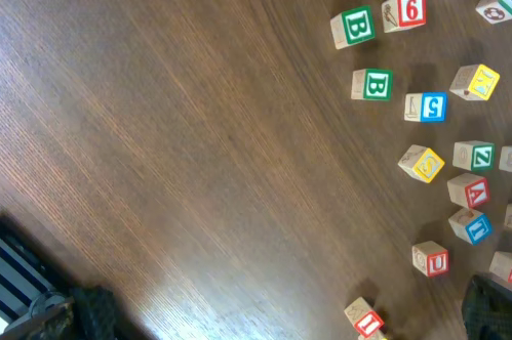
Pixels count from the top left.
Specify the displacement of the fingertips to the block located at (477, 78), resolved along the gripper's left-right, up-down and forward-back axes. Report lengths in cm.
21.6cm right, 1.9cm up and 30.5cm forward
